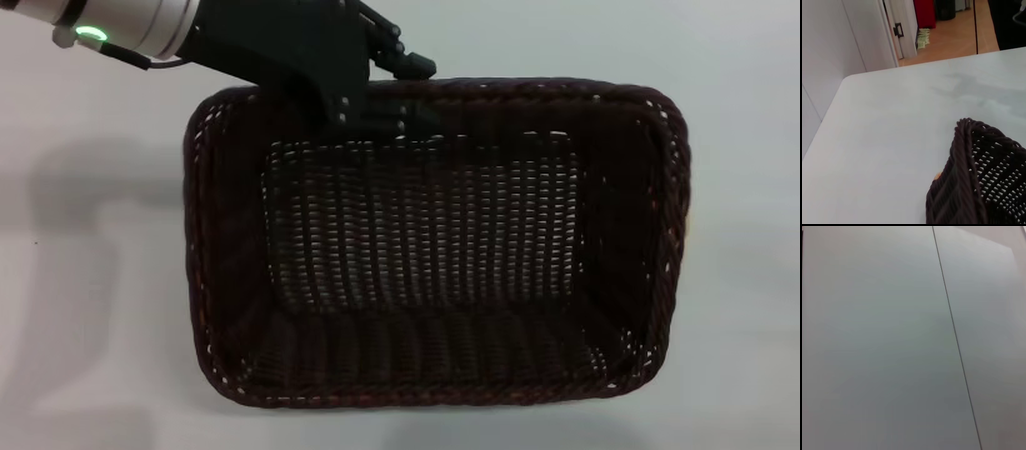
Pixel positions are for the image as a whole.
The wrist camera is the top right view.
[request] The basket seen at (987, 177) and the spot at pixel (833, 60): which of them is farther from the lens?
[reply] the spot at pixel (833, 60)
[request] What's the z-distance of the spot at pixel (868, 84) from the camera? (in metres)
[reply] approx. 0.819m
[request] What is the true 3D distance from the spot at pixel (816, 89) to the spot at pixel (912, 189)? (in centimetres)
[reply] approx. 35.9cm
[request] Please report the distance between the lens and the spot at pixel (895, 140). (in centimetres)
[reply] approx. 59.5cm
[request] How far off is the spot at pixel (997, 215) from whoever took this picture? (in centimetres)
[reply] approx. 40.2cm
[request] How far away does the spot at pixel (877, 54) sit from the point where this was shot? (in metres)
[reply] approx. 1.302m
